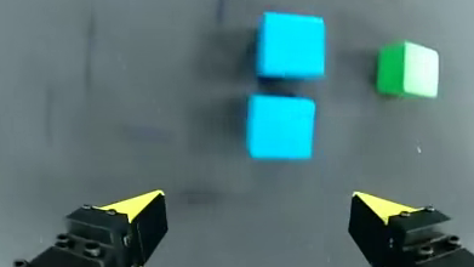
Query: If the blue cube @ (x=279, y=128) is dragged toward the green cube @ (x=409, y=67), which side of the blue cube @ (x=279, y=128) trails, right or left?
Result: left
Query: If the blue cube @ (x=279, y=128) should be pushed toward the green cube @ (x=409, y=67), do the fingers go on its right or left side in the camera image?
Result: left
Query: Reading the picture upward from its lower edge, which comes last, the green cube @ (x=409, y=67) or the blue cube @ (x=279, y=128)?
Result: the green cube
